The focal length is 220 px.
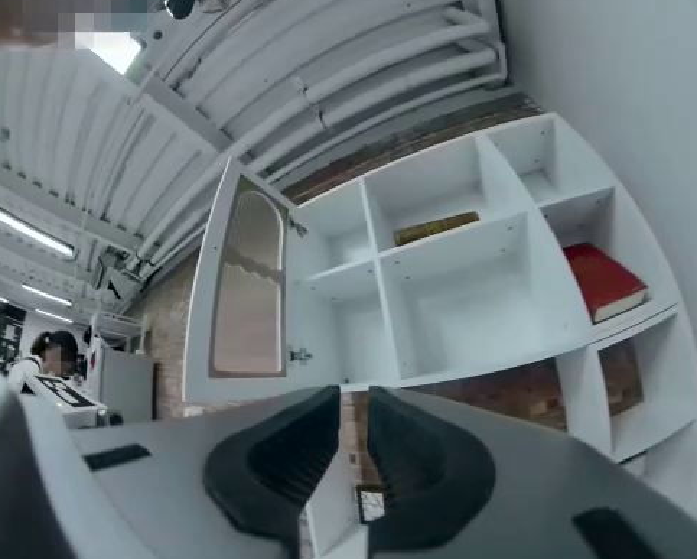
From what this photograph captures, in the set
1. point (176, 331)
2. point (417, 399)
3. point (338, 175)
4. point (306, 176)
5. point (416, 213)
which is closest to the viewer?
point (417, 399)

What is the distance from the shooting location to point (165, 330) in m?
1.794

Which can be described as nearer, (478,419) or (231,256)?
(478,419)

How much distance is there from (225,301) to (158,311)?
2.511 m

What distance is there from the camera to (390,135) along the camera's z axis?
1188mm

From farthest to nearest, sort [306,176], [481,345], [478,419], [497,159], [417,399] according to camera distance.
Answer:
[306,176]
[481,345]
[497,159]
[417,399]
[478,419]

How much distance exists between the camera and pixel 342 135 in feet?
3.775

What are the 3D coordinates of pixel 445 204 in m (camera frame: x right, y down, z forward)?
(0.369, -0.290, 0.772)

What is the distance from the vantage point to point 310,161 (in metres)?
1.331

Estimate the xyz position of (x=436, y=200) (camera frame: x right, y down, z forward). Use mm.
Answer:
(344, -314, 794)

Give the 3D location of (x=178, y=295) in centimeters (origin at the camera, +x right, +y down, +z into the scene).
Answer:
(-167.5, 15.0, 184.3)

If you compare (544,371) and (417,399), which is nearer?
(417,399)

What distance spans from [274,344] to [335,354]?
27.8cm

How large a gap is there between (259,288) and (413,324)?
1.624ft

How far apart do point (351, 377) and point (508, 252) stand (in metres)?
0.673

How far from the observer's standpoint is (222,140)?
4.281 feet

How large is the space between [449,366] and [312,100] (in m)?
1.311

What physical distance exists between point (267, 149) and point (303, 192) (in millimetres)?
386

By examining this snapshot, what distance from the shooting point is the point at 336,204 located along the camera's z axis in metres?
0.804

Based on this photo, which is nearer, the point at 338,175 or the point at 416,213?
the point at 416,213

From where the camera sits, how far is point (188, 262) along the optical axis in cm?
196.1

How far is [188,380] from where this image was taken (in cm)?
32.4

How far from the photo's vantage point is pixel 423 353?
25.94 inches
